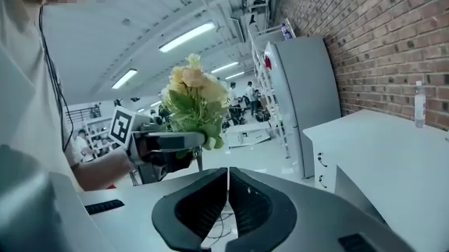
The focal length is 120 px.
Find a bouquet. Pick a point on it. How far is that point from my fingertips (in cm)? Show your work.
Where the fingertips would meet: at (220, 167), depth ≈ 10.7 cm
Bouquet: at (195, 101), depth ≈ 18.5 cm
Ahead = object depth - fingertip depth = 18.5 - 10.7 = 7.8 cm
Right of the fingertips ≈ -4.5 cm
Down from the fingertips ≈ -7.0 cm
Total distance = √(ahead² + right² + down²) = √(7.8² + (-4.5)² + (-7.0)²) = 11.4 cm
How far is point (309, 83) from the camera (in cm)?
93.4
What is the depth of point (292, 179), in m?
1.173
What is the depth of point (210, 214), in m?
0.080
